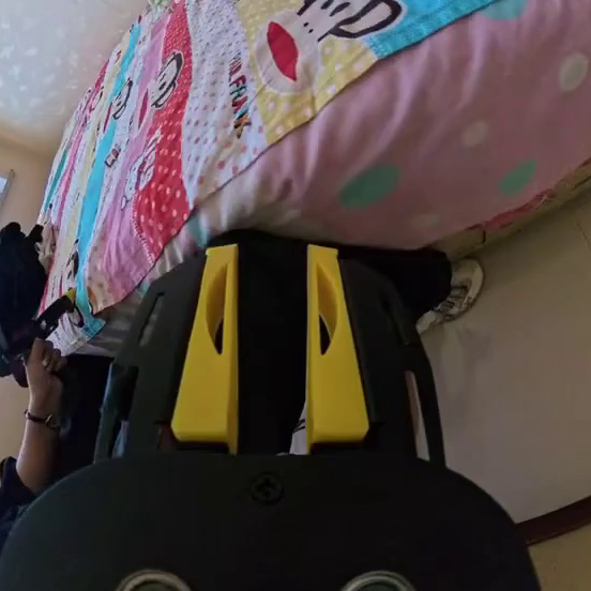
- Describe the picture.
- A black gripper with yellow fingers points toward a bed with a colourful cartoon-patterned cover, while a person's hand holds a device at the left.
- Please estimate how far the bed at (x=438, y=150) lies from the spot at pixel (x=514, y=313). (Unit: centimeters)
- The straight-line distance between the bed at (x=438, y=150) and the spot at pixel (x=514, y=313) is 35.5 cm.
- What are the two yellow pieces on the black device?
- Gripper fingers
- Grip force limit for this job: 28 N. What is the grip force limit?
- The grip force limit is 28 N.
